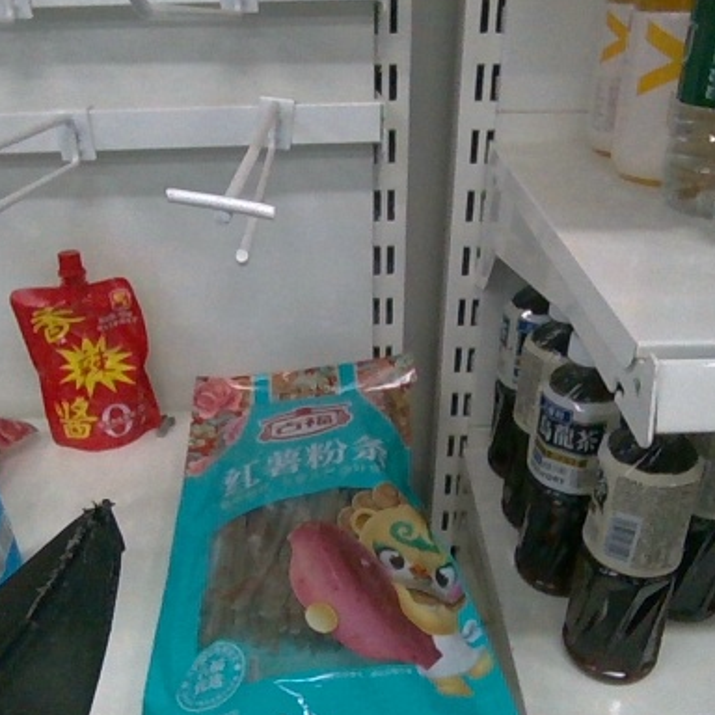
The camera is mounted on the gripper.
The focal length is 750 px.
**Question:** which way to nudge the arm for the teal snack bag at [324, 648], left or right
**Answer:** left

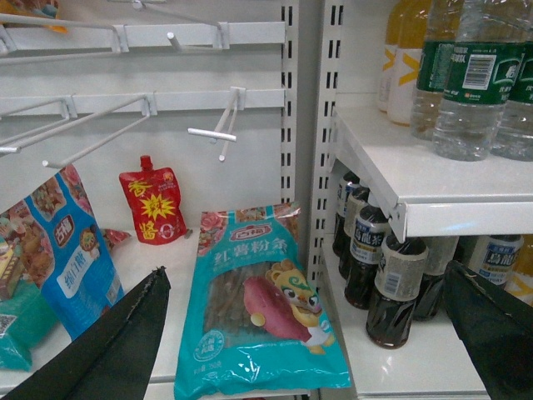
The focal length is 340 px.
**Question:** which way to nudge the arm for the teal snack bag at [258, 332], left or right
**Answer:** left

